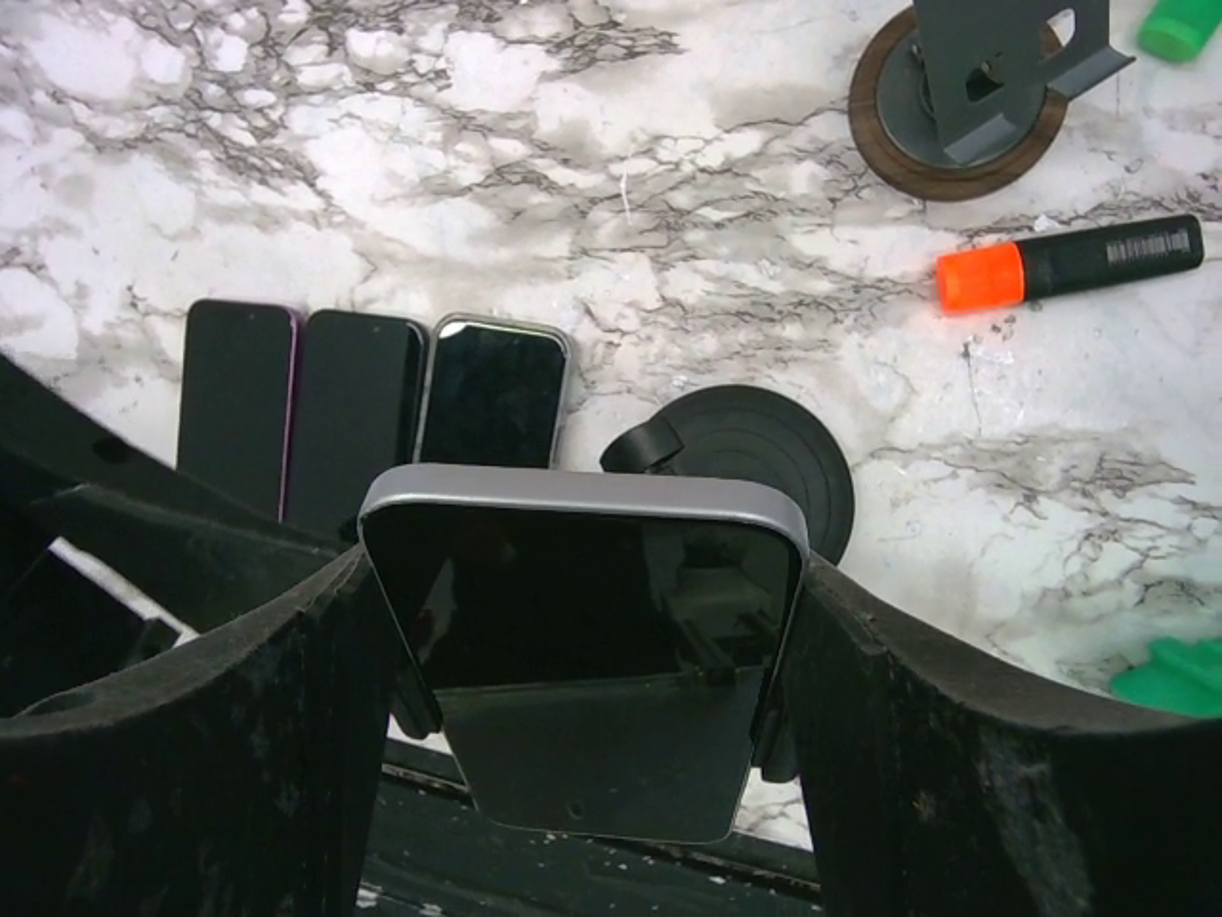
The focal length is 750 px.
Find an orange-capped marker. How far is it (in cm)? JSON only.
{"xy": [1003, 276], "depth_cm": 32.4}
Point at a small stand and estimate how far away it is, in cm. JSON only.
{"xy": [965, 85], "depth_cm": 27.5}
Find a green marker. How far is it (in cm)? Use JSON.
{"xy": [1177, 29], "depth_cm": 31.0}
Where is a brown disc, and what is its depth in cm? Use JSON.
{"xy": [930, 182], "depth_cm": 33.8}
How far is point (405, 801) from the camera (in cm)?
40.5
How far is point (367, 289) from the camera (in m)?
0.40
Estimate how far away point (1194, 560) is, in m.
0.33
